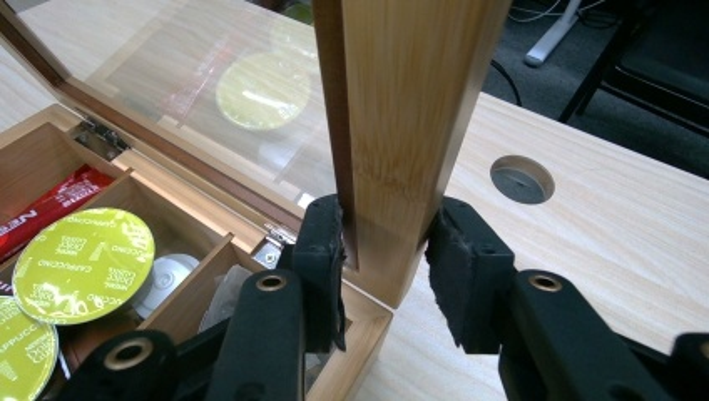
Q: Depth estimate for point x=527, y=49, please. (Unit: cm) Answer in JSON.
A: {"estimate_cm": 151.4}
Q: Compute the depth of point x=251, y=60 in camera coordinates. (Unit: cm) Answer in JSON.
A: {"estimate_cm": 36.5}
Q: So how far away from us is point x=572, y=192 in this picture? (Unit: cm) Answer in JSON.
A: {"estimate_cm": 28.1}
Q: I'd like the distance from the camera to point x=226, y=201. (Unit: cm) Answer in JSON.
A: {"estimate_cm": 17.2}
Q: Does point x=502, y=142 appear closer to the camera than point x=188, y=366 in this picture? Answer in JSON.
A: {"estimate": false}
